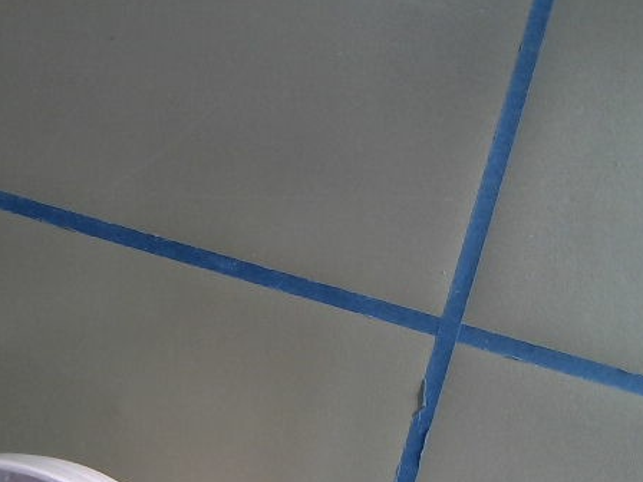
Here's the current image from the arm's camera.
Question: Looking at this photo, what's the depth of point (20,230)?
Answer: 0.36 m.

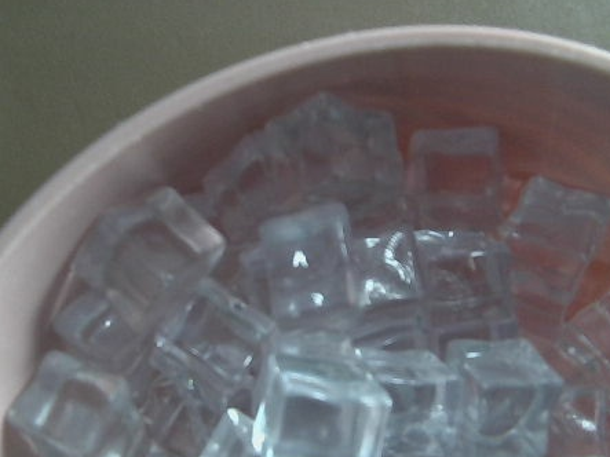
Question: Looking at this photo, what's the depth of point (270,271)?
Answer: 0.15 m.

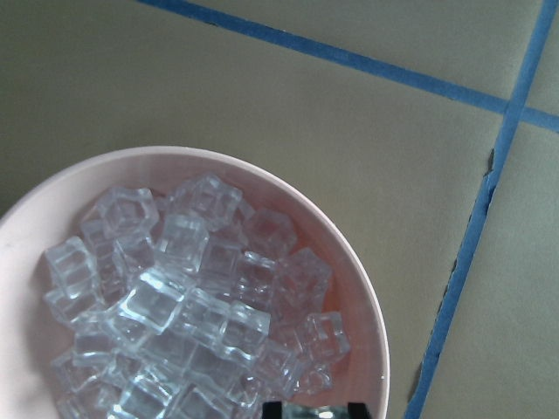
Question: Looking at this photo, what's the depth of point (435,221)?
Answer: 0.28 m.

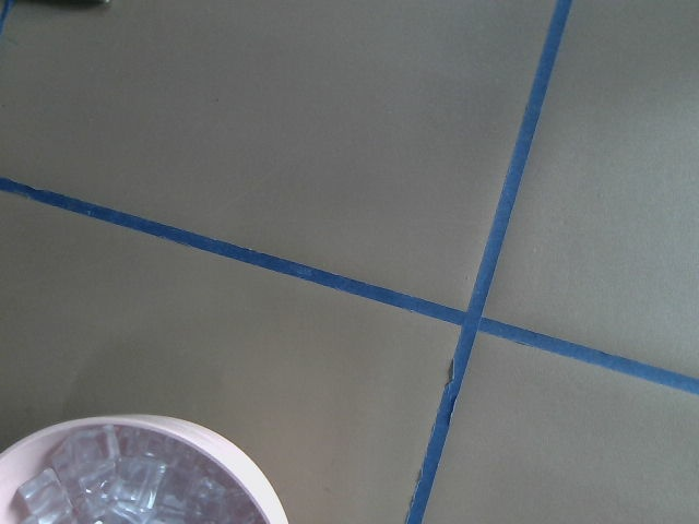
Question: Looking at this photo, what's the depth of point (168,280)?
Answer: 0.37 m.

